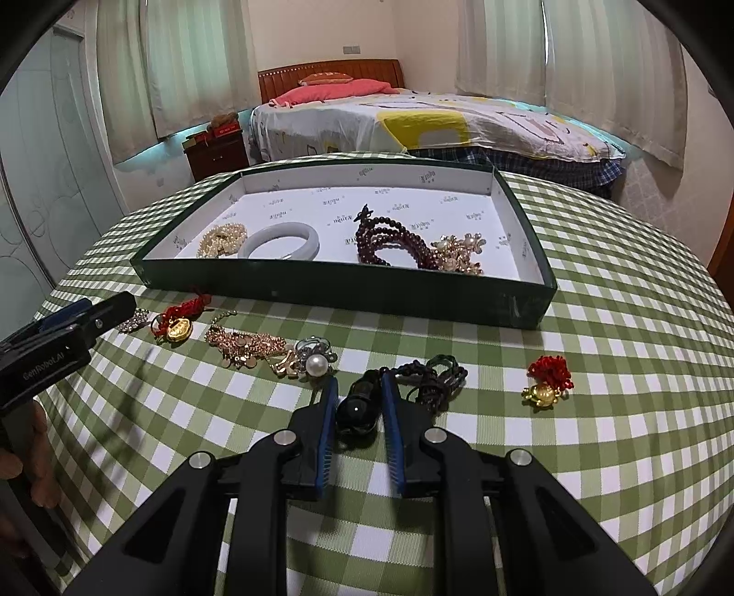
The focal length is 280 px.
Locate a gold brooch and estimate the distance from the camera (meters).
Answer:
(458,255), 0.179 meters

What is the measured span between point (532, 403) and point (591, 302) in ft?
0.360

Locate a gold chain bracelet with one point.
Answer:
(245, 345)

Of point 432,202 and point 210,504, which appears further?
point 432,202

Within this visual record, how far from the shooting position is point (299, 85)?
175.8 centimetres

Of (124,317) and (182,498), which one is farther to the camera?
(124,317)

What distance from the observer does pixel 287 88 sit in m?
1.738

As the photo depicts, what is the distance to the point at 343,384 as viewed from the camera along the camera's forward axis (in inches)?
5.40

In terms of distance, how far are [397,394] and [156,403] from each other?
0.144 m

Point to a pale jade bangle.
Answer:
[281, 241]

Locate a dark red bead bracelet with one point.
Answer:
[395,238]

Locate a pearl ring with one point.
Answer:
(317, 361)

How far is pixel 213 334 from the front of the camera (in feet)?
0.540

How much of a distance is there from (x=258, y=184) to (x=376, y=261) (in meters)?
0.257

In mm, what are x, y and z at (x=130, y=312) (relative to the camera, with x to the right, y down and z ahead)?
(-149, -2, 140)

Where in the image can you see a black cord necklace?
(426, 374)

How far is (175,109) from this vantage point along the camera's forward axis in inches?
55.09

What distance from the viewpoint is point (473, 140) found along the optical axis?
50.5 cm

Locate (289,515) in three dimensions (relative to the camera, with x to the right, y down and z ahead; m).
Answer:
(-0.028, 0.084, 0.093)

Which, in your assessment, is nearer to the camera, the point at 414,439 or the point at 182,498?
the point at 182,498

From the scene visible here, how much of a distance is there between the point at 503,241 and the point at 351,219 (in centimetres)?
13.9

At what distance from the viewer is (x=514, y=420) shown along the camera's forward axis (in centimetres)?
11.2

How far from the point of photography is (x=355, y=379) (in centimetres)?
13.9
